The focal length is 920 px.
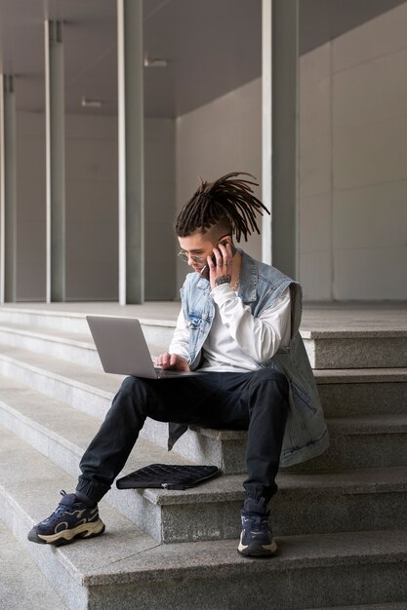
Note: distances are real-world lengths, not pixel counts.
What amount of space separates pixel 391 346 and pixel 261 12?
28.6 feet

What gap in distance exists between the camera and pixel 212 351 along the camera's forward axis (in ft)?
11.1

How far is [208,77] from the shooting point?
1547 centimetres

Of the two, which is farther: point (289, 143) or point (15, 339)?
point (15, 339)

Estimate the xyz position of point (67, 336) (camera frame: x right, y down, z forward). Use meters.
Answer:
(-1.03, 0.24, 7.02)

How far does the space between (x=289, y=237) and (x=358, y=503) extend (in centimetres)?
378

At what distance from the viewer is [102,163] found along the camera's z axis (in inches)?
746

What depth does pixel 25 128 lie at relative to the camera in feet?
60.4

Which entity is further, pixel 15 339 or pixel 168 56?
pixel 168 56

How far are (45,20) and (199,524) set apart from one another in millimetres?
10570

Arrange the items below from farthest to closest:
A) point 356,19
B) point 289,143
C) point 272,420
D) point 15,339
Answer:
1. point 356,19
2. point 15,339
3. point 289,143
4. point 272,420

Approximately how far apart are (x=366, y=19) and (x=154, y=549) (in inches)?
401

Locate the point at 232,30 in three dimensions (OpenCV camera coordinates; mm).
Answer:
(400, -3756, 12609)

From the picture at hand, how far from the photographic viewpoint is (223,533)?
10.3 ft

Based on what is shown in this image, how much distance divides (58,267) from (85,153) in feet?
20.1

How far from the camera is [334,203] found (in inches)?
510

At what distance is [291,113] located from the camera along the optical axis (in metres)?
6.84

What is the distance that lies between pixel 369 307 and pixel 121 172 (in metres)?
3.57

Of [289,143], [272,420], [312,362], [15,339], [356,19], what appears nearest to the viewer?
[272,420]

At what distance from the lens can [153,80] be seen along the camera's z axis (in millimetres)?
15625

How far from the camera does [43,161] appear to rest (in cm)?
1866

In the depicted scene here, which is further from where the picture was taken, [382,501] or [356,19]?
[356,19]

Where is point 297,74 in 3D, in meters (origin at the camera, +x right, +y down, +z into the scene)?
(0.70, -1.73, 6.92)
